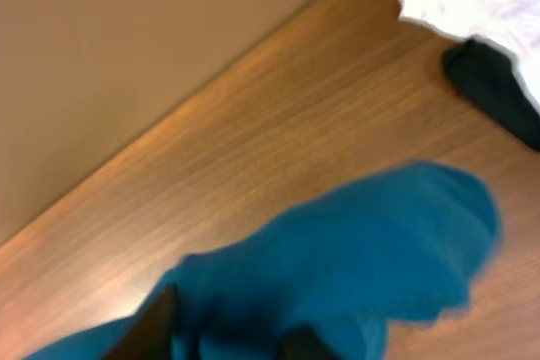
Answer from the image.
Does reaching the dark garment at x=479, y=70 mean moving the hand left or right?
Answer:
Right, no doubt.
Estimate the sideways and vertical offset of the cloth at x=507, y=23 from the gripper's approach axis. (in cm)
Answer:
The sideways and vertical offset from the gripper's axis to the cloth at x=507, y=23 is 26.6 cm to the right and 7.9 cm up.
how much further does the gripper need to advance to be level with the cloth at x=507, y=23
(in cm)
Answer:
27.0 cm or so.
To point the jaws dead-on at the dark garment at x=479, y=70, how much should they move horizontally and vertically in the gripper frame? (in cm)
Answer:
You'd move 24.9 cm to the right and 3.7 cm up.
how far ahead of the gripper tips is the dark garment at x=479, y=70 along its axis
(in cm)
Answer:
Still 26.4 cm.
